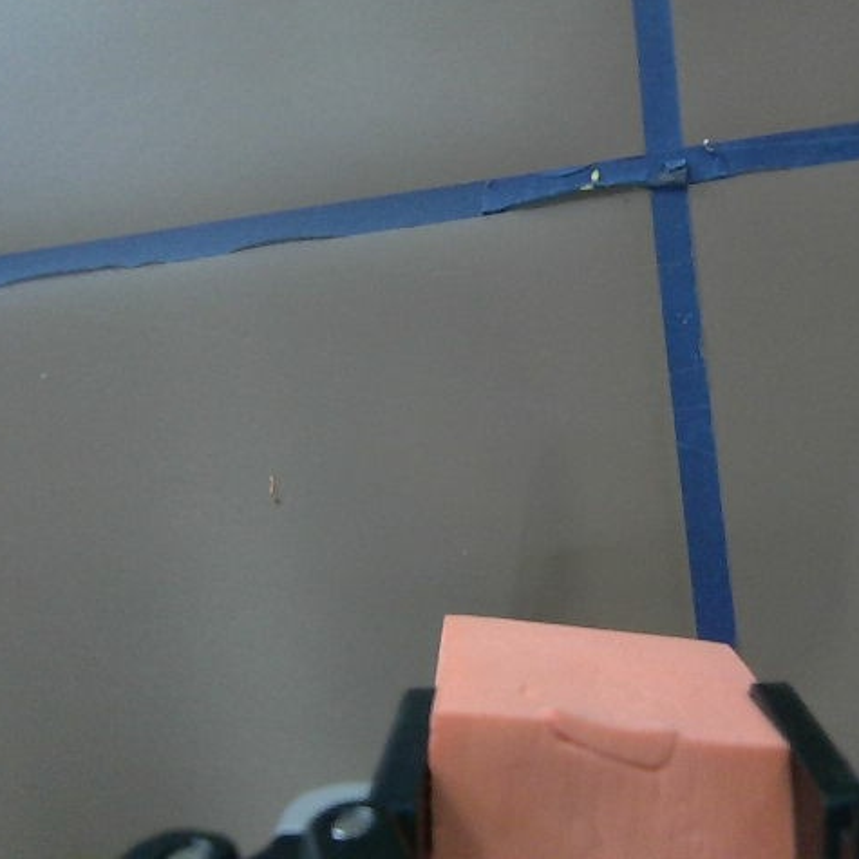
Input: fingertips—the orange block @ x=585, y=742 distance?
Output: It measures 1.3 in.
